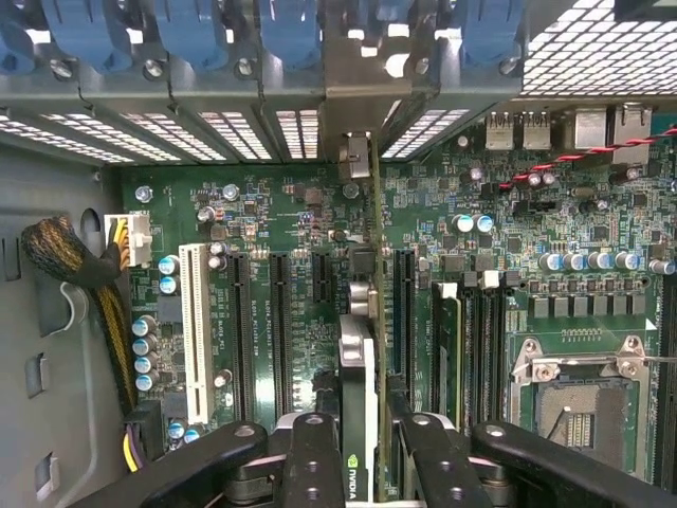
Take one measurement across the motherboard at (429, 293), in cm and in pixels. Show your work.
Physical span ≈ 27.6 cm
Endpoints: (130, 273), (662, 309)
Span in pixels = √((662 - 130)² + (309 - 273)²) = 533 px
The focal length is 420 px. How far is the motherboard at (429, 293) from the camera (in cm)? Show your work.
Distance = focal length · physical span / span in pixels = 420 · 27.6 / 533 = 21.7 cm
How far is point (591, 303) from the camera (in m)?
0.21
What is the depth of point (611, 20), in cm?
10.8
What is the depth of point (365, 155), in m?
0.15
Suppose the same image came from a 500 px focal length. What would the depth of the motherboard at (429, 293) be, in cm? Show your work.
Distance = focal length · physical span / span in pixels = 500 · 27.6 / 533 = 25.9 cm
